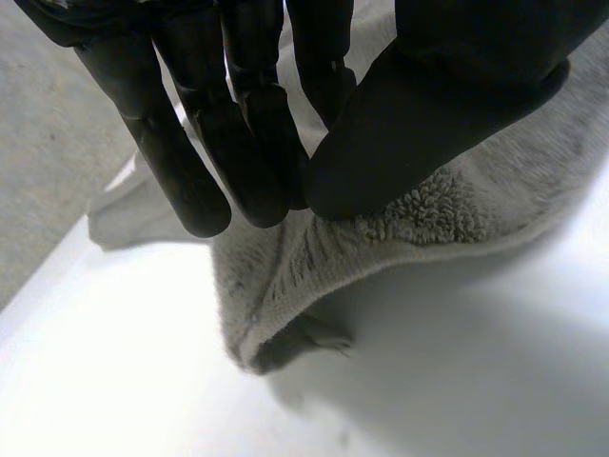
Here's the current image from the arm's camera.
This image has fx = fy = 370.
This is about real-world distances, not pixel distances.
**Question:** need distance the spot at pixel (126, 401) to the spot at pixel (107, 173)
No need to be exact.
**Answer:** around 464 mm

**Question:** From this vantage point, how far off is the spot at pixel (107, 173)? No need to be exact.
**Answer:** around 597 mm

**Question:** closer one? the spot at pixel (64, 232) / the spot at pixel (126, 401)
**Answer:** the spot at pixel (126, 401)

**Question:** I'd like the distance from the camera to the spot at pixel (16, 126). No need to be exact.
**Answer:** around 519 mm

**Question:** Determine the distance from the spot at pixel (16, 126) to the spot at pixel (10, 271). No need to be exact.
**Answer:** around 213 mm

**Question:** Which of the two, the spot at pixel (10, 271) or the spot at pixel (145, 374), is further from the camera?
**Answer:** the spot at pixel (10, 271)

**Question:** Need depth of the spot at pixel (7, 121) from the camera. No need to be exact.
**Answer:** around 512 mm

**Question:** Using depth, how far is the spot at pixel (64, 232) from the spot at pixel (145, 374)? No need to be exact.
**Answer:** around 446 mm

